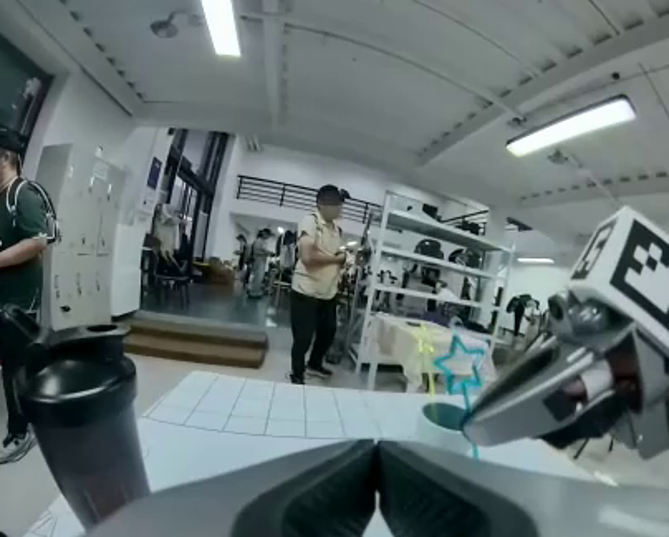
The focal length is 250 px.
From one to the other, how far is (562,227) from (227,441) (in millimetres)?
5599

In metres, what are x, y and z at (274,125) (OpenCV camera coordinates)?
(-0.727, -1.689, 2.849)

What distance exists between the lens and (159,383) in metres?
1.796

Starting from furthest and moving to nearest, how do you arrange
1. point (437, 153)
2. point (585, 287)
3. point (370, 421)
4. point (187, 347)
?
point (437, 153) > point (187, 347) > point (370, 421) > point (585, 287)

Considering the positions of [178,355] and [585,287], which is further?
[178,355]

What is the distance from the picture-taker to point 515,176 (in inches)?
114.99

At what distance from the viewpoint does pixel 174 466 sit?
0.798 feet

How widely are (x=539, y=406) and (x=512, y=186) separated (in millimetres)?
4203

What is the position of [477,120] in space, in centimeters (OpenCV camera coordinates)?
(132.6, -151.3, 210.5)

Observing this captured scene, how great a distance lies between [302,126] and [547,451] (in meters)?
3.532

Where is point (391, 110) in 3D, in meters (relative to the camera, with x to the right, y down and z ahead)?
(0.562, -1.729, 2.522)

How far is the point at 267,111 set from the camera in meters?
2.918

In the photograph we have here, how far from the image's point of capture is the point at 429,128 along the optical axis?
103.96 inches

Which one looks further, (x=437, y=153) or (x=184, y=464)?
(x=437, y=153)

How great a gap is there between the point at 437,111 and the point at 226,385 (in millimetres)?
2912

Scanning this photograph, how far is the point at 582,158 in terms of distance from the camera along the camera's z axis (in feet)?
6.300

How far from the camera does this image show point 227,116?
287.6 centimetres

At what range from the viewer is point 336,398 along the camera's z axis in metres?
0.510

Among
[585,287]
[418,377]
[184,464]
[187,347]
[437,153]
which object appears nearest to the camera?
[585,287]

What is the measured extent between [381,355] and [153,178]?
4.096 metres

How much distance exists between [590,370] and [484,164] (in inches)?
145.97

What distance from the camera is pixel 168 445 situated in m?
0.281
